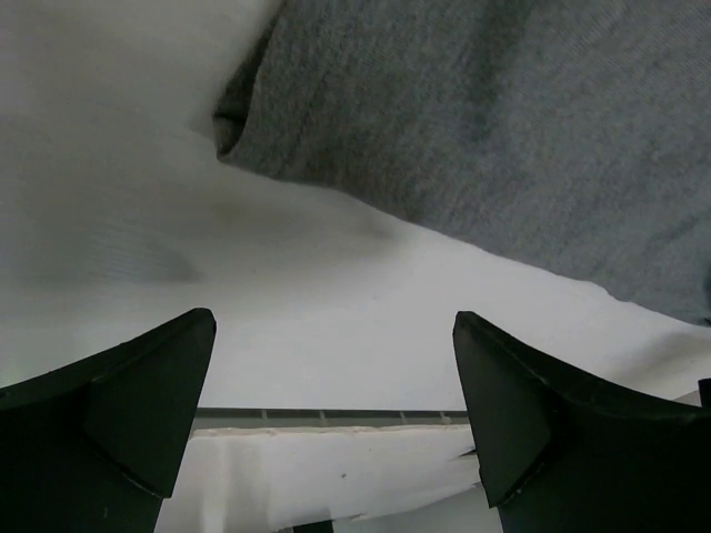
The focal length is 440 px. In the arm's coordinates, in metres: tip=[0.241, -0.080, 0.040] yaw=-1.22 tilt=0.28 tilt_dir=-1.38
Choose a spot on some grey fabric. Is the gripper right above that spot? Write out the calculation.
Grey fabric: at (531, 130)
Spot straight below the gripper: (312, 253)
Gap right in the image ≈ 0.075 m
Gap up in the image ≈ 0.044 m
Image right, in the arm's axes = (cos(yaw), sin(yaw)) = (cos(-1.22), sin(-1.22)) = (0.344, -0.939)
Image up, in the arm's axes = (-sin(yaw), cos(yaw)) = (0.939, 0.344)
Move = gap right · image right + gap up · image up = 0.075 · (0.344, -0.939) + 0.044 · (0.939, 0.344) = (0.067, -0.055) m
New position = tip + move = (0.241, -0.080) + (0.067, -0.055) = (0.308, -0.135) m
Distance to move = √(0.067² + (-0.055)²) = 0.087 m
Lined up (within 0.02 m)? 0.087 ≥ 0.02, so no
